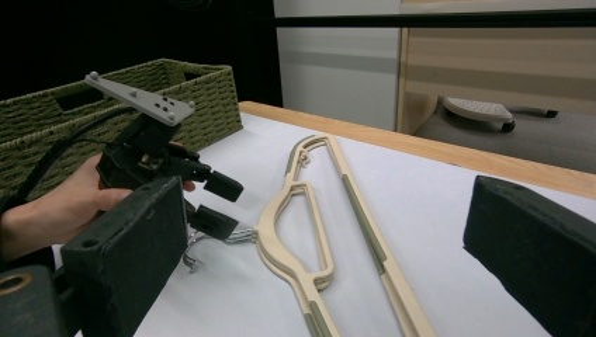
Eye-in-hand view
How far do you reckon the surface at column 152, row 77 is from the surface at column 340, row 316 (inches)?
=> Approx. 25.8 in
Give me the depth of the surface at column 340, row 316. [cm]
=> Approx. 25.5 cm
